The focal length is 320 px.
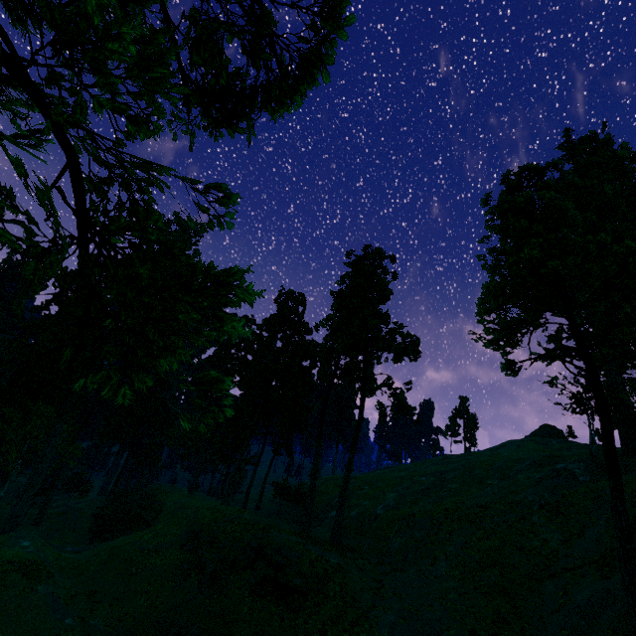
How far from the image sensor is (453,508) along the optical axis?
1251 inches

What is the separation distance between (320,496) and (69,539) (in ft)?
122

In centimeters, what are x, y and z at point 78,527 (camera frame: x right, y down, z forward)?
(-3875, 3377, 5134)

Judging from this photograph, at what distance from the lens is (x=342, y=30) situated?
542 centimetres

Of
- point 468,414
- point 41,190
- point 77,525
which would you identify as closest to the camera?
point 41,190

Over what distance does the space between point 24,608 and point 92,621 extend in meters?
4.47

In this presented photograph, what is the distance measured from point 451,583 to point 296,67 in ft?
96.4

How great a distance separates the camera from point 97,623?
22.8m

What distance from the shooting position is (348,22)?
534cm

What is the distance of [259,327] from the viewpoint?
46.5 meters

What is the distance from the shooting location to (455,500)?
117 ft

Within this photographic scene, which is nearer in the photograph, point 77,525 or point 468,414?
point 77,525

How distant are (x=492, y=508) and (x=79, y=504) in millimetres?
74935

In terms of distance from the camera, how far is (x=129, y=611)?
24.3 meters

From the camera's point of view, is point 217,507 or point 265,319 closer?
point 217,507

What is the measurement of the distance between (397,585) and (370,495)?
2013 centimetres

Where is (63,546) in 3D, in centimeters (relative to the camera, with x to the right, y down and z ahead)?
(-3357, 3003, 4188)

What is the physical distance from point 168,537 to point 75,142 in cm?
3778

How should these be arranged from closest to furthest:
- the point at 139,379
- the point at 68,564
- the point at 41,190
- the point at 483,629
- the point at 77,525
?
1. the point at 41,190
2. the point at 139,379
3. the point at 483,629
4. the point at 68,564
5. the point at 77,525

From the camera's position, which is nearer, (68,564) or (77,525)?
(68,564)

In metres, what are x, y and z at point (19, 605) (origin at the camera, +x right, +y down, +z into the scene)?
(-20.22, 19.48, 21.53)

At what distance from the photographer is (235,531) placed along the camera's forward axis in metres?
30.5

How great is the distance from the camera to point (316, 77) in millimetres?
5418
